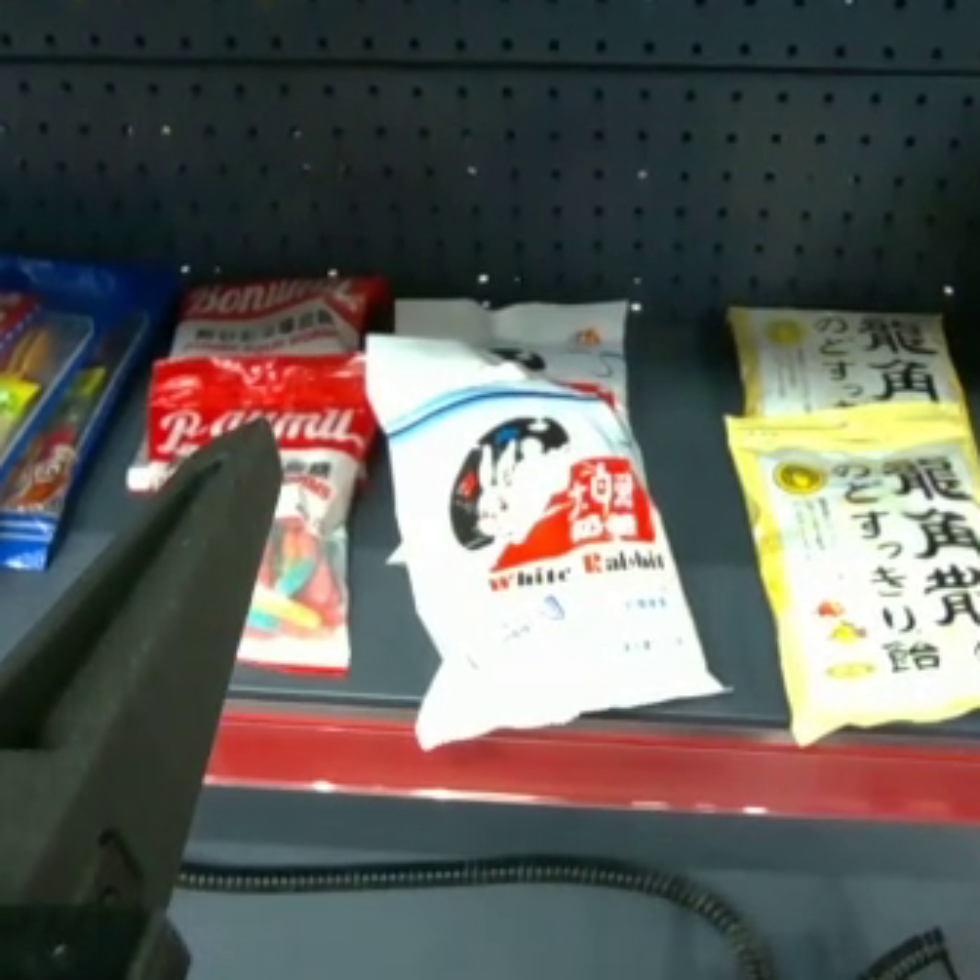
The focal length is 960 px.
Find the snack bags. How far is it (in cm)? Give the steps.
Position in the image: (528, 530)
Opposite edges: (505, 360), (571, 717)
Size in pixels = sqrt((571 - 505)^2 + (717 - 360)^2) = 363 px
Physical size: about 16.7 cm
Depth = focal length * physical size / size in pixels = 960 * 16.7 / 363 = 44.2 cm
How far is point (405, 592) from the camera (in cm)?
43.8
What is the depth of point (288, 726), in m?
0.404
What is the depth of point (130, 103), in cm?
48.6
